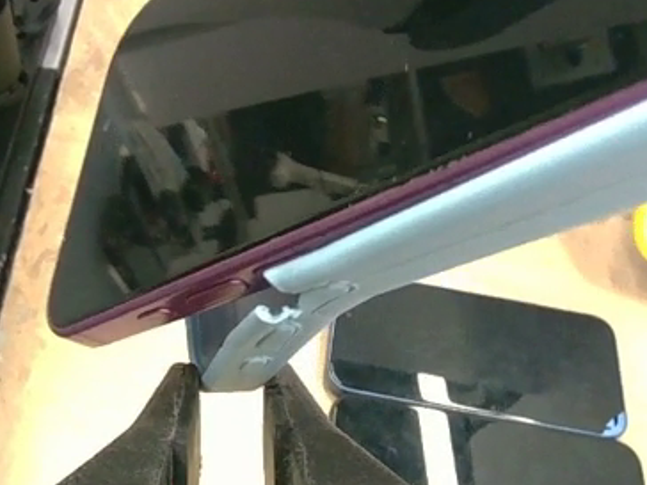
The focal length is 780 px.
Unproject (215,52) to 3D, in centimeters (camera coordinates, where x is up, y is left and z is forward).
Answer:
(3.0, 1.7, 12.3)

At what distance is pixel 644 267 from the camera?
1.489ft

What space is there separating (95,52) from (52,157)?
0.100m

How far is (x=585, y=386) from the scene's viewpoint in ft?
1.269

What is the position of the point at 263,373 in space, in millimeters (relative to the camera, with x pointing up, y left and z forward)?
(-21, 10, 124)

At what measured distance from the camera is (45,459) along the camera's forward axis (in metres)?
0.327

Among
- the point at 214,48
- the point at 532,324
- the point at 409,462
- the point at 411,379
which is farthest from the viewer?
the point at 532,324

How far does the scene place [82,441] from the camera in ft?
1.098

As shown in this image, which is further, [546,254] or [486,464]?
[546,254]

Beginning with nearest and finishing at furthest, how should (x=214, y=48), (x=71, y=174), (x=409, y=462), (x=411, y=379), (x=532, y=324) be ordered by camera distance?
(x=214, y=48), (x=409, y=462), (x=411, y=379), (x=532, y=324), (x=71, y=174)

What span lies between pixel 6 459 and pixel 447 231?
0.302m

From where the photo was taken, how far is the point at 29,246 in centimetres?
39.8

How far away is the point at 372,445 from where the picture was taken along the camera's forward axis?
1.139ft

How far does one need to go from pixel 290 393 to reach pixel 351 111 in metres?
0.048

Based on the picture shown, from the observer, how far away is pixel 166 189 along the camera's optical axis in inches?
4.77

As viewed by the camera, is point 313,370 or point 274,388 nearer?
point 274,388

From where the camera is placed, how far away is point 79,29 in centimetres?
52.0

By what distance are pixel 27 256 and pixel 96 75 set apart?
0.497 ft

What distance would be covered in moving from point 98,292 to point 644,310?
1.222 feet

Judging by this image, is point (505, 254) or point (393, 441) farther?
point (505, 254)

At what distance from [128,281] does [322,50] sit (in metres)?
0.047

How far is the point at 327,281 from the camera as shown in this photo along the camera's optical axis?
98 mm

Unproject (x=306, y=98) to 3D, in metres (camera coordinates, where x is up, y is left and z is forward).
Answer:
(0.019, 0.003, 0.102)
